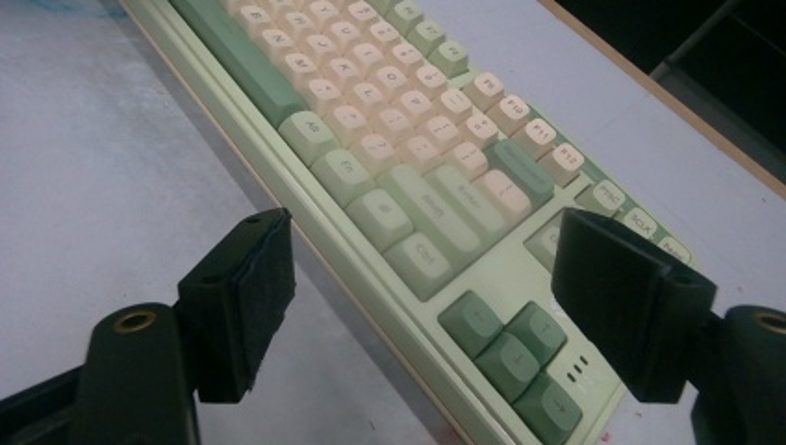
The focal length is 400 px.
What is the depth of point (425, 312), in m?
0.144
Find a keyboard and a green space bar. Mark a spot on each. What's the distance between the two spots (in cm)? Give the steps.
Keyboard: pixel (423, 173), depth: about 17.6 cm
Green space bar: pixel (249, 67), depth: about 17.4 cm
Gap across the image: about 8.9 cm
Depth gap = 17.6 - 17.4 = 0.2 cm
Distance = sqrt(gap across the image^2 + depth gap^2) = sqrt(8.9^2 + 0.2^2) = 8.9 cm
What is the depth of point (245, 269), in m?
0.072
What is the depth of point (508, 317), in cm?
15.3
